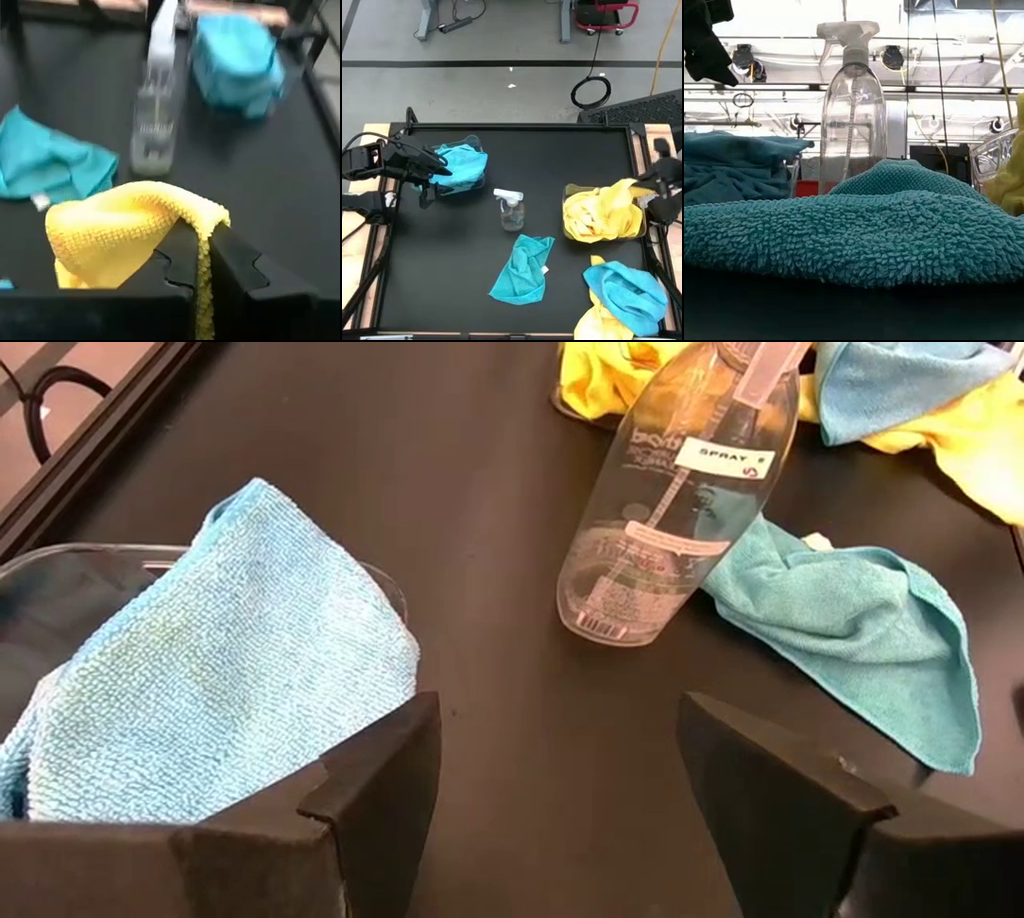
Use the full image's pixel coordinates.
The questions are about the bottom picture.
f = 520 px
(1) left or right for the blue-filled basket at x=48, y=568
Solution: Left
